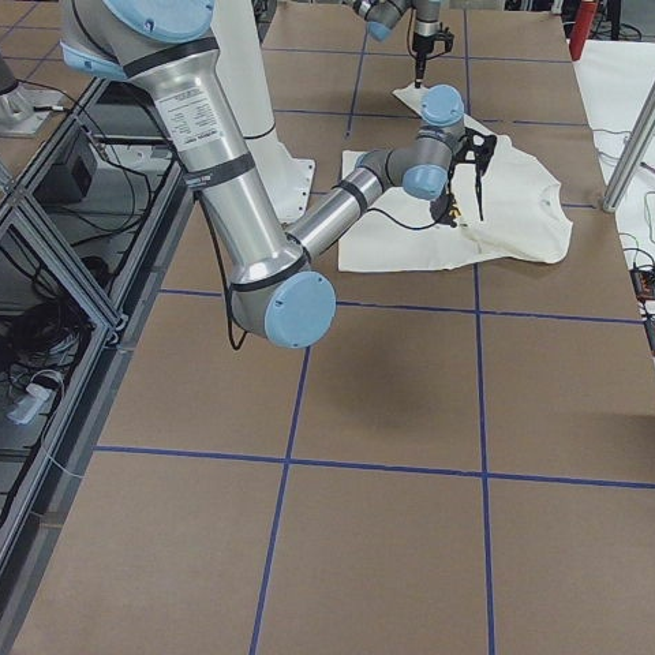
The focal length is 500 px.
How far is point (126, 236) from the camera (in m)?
2.36
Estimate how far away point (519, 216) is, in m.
1.41
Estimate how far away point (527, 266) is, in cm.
132.0
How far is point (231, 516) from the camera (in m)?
0.96
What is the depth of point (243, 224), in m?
0.68
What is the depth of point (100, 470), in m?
1.01
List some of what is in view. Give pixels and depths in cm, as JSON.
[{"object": "black power adapter box", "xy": [68, 182], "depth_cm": 242.8}, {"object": "black orange connector module", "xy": [644, 283], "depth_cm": 137.9}, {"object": "black aluminium frame rail", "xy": [143, 210], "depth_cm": 245.4}, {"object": "red fire extinguisher", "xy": [583, 23], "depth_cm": 200.5}]
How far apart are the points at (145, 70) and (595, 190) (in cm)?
128.0
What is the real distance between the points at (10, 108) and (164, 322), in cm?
111.8
